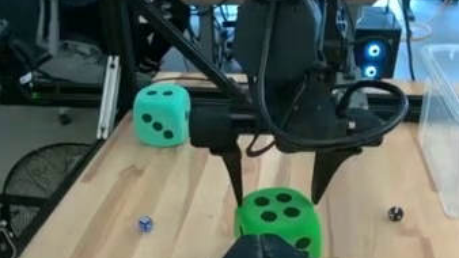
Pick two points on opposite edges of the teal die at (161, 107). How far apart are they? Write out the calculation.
Real span ≈ 10.3 cm
Edges: (161, 83), (161, 145)
Span in the image = 145 − 83 = 62 px
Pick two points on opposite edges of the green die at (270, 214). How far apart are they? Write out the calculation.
Real span ≈ 8.8 cm
Edges: (242, 205), (321, 231)
Span in the image = √((321 − 242)² + (231 − 205)²) = 83 px
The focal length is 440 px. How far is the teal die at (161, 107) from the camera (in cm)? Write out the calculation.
Distance = focal length × real span / span in the image = 440 × 10.3 / 62 = 73.1 cm
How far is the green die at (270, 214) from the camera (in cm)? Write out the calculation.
Distance = focal length × real span / span in the image = 440 × 8.8 / 83 = 46.7 cm
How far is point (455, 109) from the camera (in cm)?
49.3
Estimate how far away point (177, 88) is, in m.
0.728
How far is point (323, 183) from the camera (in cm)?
46.2
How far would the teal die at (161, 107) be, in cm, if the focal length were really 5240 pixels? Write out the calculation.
Distance = focal length × real span / span in the image = 5240 × 10.3 / 62 = 870.5 cm
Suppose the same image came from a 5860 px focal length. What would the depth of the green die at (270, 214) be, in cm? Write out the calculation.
Distance = focal length × real span / span in the image = 5860 × 8.8 / 83 = 621.3 cm
